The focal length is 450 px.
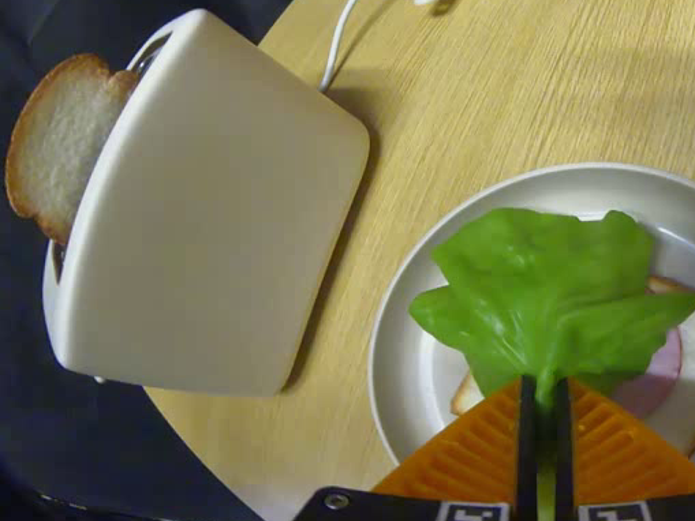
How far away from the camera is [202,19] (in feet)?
0.59

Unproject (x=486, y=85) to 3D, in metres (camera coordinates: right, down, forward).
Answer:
(0.083, -0.130, 0.258)

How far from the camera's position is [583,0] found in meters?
0.22

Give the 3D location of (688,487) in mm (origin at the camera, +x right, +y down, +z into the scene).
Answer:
(63, 61, 64)

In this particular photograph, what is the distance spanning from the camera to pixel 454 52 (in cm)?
28.7

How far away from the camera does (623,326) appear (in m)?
0.13

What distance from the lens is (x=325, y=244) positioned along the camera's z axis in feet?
0.92

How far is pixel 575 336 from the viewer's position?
133 mm

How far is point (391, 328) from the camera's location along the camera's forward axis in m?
0.22

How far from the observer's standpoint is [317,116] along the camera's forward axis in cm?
24.6

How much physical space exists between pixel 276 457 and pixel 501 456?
26.6 centimetres

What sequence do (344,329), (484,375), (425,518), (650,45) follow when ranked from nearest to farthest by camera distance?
1. (425,518)
2. (484,375)
3. (650,45)
4. (344,329)

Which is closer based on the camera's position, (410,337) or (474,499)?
(474,499)

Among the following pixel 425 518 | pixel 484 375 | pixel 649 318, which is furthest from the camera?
pixel 484 375

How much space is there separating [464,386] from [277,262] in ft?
0.42

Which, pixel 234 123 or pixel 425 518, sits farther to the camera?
pixel 234 123

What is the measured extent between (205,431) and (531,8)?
0.49m

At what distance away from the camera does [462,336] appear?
0.16 metres

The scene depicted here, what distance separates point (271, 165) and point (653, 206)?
0.19 meters

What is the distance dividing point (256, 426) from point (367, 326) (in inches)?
6.05

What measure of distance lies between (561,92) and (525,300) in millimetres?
160

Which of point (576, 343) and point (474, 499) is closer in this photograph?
point (474, 499)

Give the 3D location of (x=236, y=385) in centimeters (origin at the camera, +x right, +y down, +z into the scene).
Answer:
(-7.6, 8.7, 26.6)
